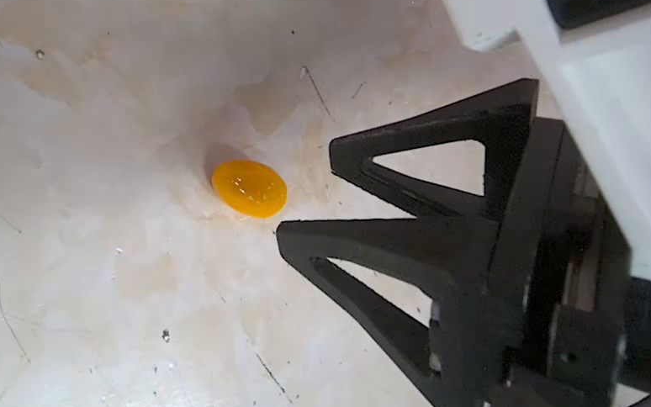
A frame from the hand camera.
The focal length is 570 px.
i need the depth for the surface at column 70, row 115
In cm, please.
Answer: 21.6 cm
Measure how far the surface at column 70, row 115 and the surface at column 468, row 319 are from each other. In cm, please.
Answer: 16.1 cm
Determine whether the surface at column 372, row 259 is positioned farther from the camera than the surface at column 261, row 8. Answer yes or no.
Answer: no
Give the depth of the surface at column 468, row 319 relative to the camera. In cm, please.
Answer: 16.6 cm
